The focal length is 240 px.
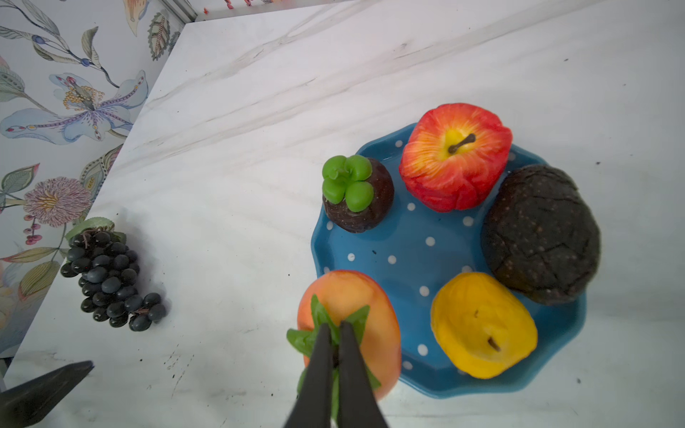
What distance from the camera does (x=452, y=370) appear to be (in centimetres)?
17.1

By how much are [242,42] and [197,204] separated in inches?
10.68

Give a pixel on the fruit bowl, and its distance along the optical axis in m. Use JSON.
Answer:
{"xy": [407, 252], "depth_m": 0.206}

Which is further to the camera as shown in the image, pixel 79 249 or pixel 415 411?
pixel 79 249

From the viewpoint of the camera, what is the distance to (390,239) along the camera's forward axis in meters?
0.215

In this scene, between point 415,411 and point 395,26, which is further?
point 395,26

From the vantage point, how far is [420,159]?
0.156 metres

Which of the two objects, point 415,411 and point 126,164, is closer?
point 415,411

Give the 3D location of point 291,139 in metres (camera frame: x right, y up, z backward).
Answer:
(-0.055, 0.077, -0.306)

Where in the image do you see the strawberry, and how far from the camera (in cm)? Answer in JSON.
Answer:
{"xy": [352, 296], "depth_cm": 10.7}

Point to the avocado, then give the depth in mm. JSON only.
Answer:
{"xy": [541, 234], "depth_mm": 130}

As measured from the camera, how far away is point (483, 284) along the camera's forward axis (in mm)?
147

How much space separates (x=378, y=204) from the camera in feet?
0.610

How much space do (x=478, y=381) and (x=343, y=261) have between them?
0.125 m

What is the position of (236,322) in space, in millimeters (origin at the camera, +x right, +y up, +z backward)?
(-108, -121, -263)

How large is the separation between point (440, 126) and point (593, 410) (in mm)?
190

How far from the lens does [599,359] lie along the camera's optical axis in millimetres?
154

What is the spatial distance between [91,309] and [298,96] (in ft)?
1.188

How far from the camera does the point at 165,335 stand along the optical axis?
0.296m

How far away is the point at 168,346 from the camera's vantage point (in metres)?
0.290
